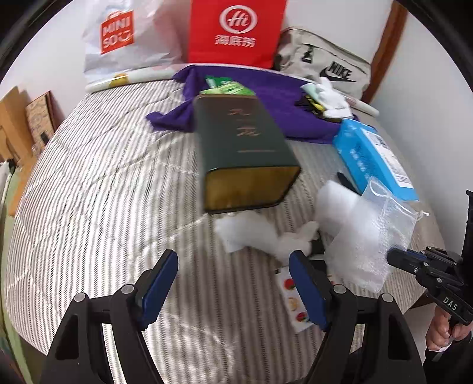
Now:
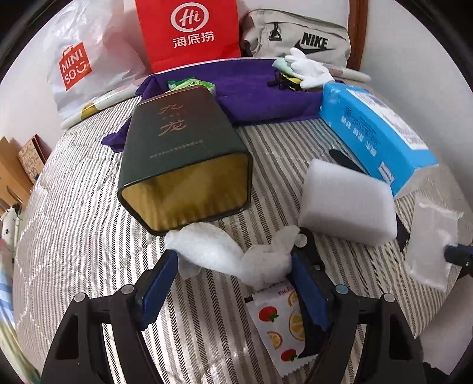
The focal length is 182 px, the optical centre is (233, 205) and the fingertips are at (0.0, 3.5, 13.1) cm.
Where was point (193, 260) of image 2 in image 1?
[241, 239]
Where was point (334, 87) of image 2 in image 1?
[351, 124]
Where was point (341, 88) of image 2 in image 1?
[357, 126]
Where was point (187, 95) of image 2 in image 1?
[249, 103]
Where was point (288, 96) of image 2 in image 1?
[314, 122]
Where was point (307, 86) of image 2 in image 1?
[329, 116]
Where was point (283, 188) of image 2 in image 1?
[303, 194]
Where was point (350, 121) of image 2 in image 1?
[358, 154]
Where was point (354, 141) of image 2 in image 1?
[356, 169]
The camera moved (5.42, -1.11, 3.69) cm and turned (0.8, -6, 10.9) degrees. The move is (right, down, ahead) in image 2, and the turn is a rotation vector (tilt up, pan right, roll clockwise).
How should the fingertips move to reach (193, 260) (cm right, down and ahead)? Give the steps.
Same point in image 1: (241, 239)
Lens distortion: small
Without the rotation = (241, 239) rotated by (-0.8, 6, -10.9) degrees = (267, 238)
Parallax in x = 267 - 193 = 74 px
Pixels from centre = 267 - 233 = 34 px
Depth = (focal length · move right - pixels from centre · move ahead) / parallax = (182 · 5.42 - 34 · 3.69) / 74 = (986.44 - 125.46) / 74 = 860.98 / 74 = 11.6 cm
Right of the camera ≈ -2.7 cm
Down from the camera ≈ 3.7 cm
Offset = (right, down, depth) - fingertips = (-2.7, 3.7, 11.6) - (0.0, 3.5, 13.1) = (-2.7, 0.2, -1.5) cm
If I closed now, would that point be between the fingertips? maybe
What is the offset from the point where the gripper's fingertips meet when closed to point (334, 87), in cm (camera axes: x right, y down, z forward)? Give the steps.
Same point in image 1: (351, 124)
Lens distortion: too large to triangulate
Estimated depth ≈ 16.2 cm
Right of the camera ≈ 12.3 cm
Down from the camera ≈ -14.4 cm
Offset = (right, down, depth) - fingertips = (12.3, -14.4, 16.2) - (0.0, 3.5, 13.1) = (12.3, -17.9, 3.1) cm
If I closed now, would that point be between the fingertips? no
